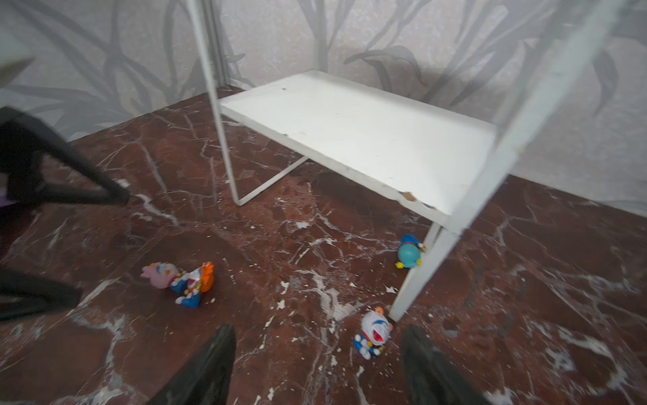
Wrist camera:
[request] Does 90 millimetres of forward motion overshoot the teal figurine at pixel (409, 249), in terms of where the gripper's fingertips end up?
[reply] Nope
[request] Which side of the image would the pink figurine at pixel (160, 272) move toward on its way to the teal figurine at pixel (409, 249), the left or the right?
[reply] right
